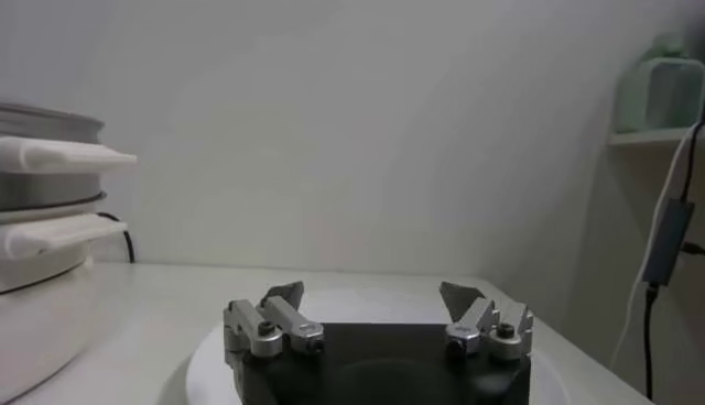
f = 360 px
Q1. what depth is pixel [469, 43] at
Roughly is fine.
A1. ~61 centimeters

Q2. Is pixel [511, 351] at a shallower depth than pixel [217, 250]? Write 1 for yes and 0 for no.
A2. 1

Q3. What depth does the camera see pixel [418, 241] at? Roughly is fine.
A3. ~66 centimeters

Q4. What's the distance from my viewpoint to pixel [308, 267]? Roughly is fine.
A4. ~65 centimeters

